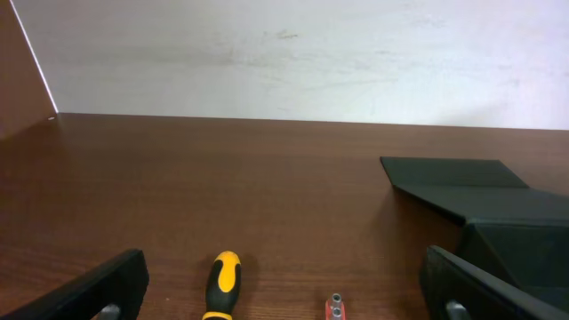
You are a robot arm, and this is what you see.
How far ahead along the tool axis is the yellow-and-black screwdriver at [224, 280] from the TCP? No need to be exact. Close to 0.11 meters.
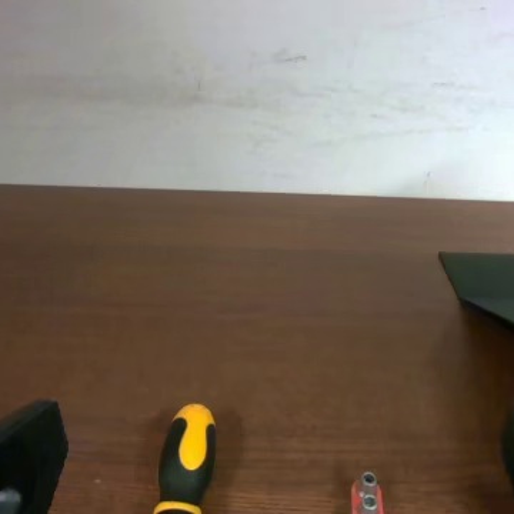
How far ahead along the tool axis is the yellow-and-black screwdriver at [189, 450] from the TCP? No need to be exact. Close to 0.11 meters.
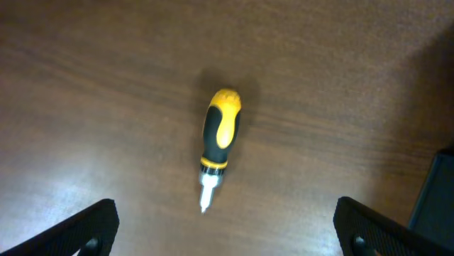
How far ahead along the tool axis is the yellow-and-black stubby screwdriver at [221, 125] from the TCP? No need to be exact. Close to 0.10 meters.
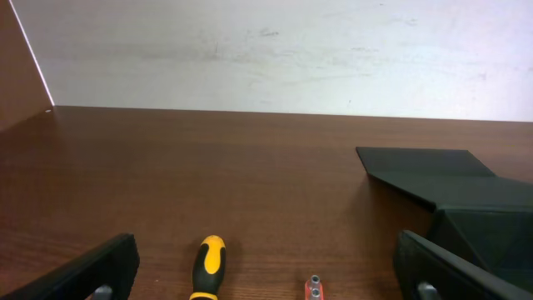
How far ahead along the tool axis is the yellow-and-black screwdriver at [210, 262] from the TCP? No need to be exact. Close to 0.11 meters.
